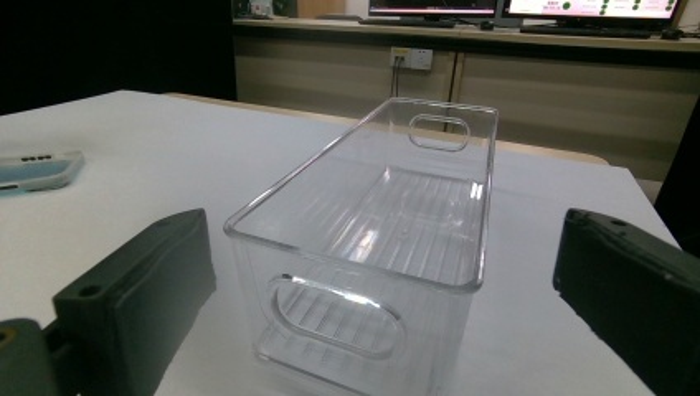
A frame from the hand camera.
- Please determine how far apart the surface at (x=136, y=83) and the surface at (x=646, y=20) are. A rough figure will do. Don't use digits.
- one thousand eight hundred twenty-eight millimetres
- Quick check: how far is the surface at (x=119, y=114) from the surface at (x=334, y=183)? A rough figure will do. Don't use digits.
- four hundred fifty millimetres
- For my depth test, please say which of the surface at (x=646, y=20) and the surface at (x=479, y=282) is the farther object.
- the surface at (x=646, y=20)
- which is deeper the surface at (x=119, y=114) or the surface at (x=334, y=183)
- the surface at (x=119, y=114)
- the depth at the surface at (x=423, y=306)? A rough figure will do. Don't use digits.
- one hundred twenty-one millimetres
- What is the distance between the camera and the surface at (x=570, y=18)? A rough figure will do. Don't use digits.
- one thousand four hundred sixty-five millimetres
